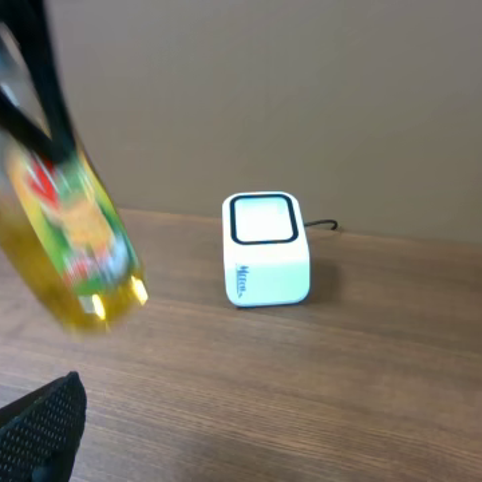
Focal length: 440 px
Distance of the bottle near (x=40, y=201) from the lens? Approx. 209 mm.
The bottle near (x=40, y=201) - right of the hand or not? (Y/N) N.
